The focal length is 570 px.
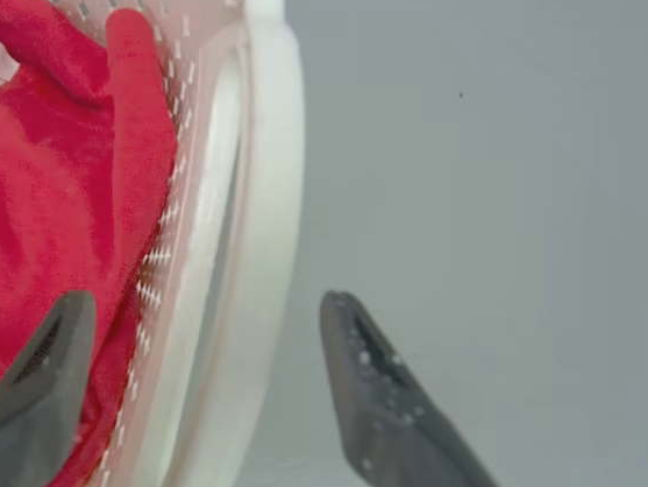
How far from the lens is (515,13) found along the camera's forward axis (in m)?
0.334

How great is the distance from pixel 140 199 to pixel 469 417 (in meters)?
0.205

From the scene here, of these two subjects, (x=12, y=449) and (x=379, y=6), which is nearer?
(x=12, y=449)

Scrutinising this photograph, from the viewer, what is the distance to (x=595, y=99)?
344mm

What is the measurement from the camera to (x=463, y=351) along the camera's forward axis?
30.4 cm

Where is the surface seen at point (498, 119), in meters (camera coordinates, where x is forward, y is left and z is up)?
(0.326, -0.087, 0.064)

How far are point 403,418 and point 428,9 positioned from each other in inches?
11.02

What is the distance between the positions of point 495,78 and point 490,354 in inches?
5.62

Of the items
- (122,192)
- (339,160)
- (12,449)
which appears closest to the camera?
(12,449)

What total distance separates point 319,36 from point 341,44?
0.47 inches

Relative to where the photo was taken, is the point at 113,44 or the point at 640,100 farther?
the point at 640,100

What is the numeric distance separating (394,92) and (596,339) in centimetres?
16.6

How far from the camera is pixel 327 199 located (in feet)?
0.958

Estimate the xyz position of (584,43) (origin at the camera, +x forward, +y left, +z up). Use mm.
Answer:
(345, -136, 106)

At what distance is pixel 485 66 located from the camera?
32.6 centimetres

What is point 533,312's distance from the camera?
0.319 meters

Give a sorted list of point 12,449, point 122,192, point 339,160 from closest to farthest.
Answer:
point 12,449 < point 122,192 < point 339,160

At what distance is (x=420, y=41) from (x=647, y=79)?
0.435 feet

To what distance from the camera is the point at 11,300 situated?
179mm

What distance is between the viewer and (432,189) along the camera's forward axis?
310mm

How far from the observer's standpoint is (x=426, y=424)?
0.081 m

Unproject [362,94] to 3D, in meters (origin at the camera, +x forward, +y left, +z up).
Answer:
(0.304, -0.018, 0.075)

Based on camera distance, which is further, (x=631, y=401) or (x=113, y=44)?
(x=631, y=401)
